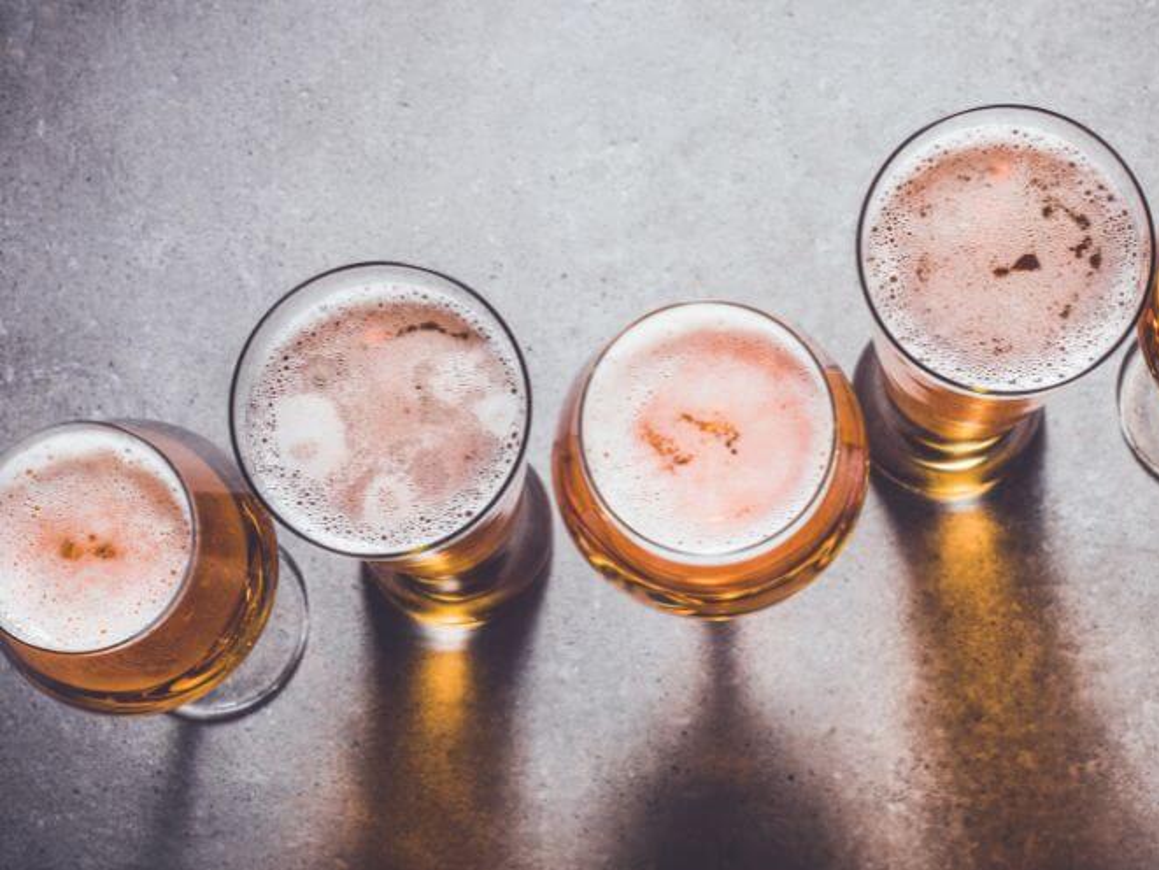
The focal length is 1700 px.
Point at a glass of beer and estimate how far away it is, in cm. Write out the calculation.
Location: (991, 288)
Opposite edges: (917, 492), (1058, 116)
Size in pixels = sqrt((1058 - 917)**2 + (492 - 116)**2) = 402 px
Real size ~ 12.1 cm
Distance = focal length * real size / size in pixels = 1700 * 12.1 / 402 = 51.2 cm
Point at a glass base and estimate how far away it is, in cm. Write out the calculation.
Location: (479, 581)
Opposite edges: (412, 620), (551, 528)
Size in pixels = sqrt((551 - 412)**2 + (620 - 528)**2) = 167 px
Real size ~ 5.6 cm
Distance = focal length * real size / size in pixels = 1700 * 5.6 / 167 = 57.0 cm
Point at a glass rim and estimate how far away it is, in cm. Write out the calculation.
Location: (1133, 192)
Opposite edges: (860, 237), (1158, 262)
Size in pixels = sqrt((1158 - 860)**2 + (262 - 237)**2) = 299 px
Real size ~ 8.8 cm
Distance = focal length * real size / size in pixels = 1700 * 8.8 / 299 = 50.0 cm
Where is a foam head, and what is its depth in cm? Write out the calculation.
Location: (381, 411)
Opposite edges: (248, 467), (514, 351)
Size in pixels = sqrt((514 - 248)**2 + (467 - 351)**2) = 290 px
Real size ~ 8.8 cm
Distance = focal length * real size / size in pixels = 1700 * 8.8 / 290 = 51.6 cm
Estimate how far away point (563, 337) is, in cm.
58.4
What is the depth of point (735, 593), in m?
0.49
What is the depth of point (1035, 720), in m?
0.57
